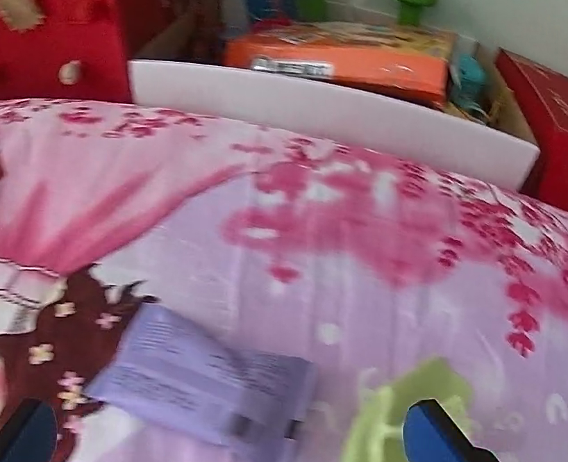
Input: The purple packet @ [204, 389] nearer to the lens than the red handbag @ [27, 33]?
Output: Yes
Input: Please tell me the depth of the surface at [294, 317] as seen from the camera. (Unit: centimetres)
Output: 24.2 cm
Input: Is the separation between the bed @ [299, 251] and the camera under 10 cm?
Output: No
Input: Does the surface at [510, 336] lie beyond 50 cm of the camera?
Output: No
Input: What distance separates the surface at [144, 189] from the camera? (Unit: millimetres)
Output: 300 mm
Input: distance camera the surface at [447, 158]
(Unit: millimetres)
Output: 386 mm
